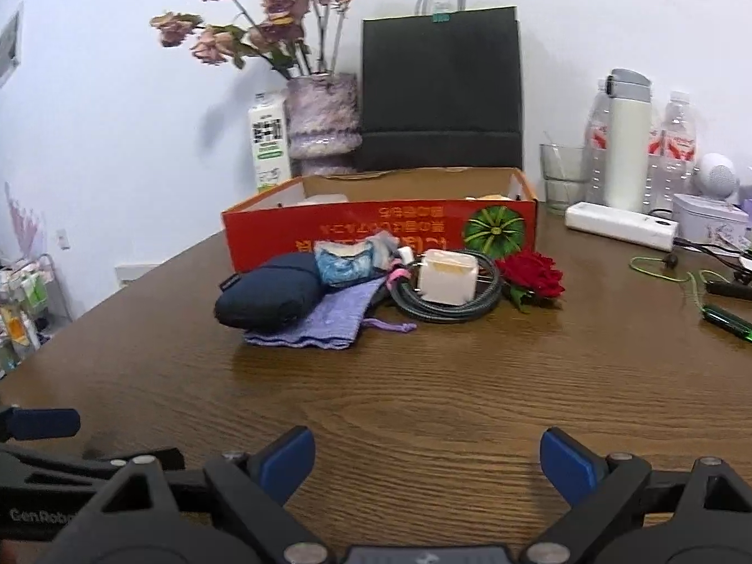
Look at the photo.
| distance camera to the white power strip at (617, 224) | 0.47 meters |
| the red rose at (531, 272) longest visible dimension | 0.05 meters |
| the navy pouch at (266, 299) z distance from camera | 0.28 meters |
